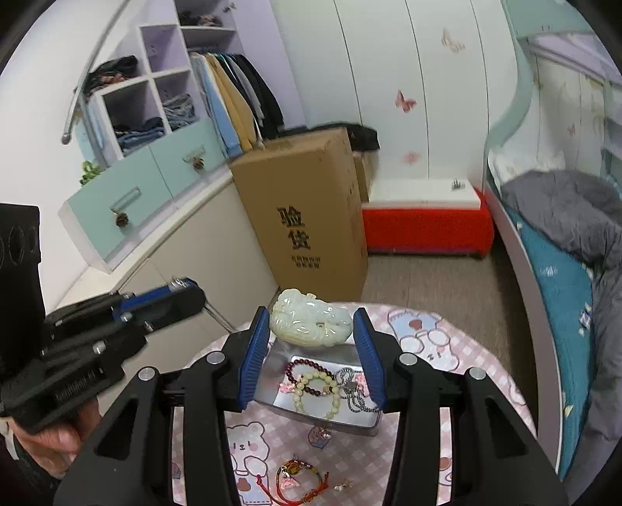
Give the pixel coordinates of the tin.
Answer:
(366, 426)

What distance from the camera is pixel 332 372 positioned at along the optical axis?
29.5 cm

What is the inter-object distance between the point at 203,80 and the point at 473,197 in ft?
4.86

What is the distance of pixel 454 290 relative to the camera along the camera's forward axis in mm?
1129

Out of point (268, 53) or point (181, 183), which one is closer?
point (181, 183)

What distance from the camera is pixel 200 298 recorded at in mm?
131

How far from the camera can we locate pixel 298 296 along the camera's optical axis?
0.446 feet

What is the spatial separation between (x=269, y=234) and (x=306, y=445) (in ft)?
3.12

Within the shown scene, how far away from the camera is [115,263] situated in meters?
0.61

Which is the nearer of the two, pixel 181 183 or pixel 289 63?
pixel 181 183

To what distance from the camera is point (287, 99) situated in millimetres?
1215

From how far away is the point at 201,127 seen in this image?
2.901 ft

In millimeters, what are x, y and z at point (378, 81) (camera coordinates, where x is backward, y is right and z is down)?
(-1059, 386, -968)

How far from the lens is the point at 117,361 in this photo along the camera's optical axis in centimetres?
7.2

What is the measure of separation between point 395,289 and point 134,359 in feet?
4.10

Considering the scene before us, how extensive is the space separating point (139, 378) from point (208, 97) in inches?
46.34

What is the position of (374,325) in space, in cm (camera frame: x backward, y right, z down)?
(-34.0, 9.6, 10.7)

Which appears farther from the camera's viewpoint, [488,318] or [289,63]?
[289,63]
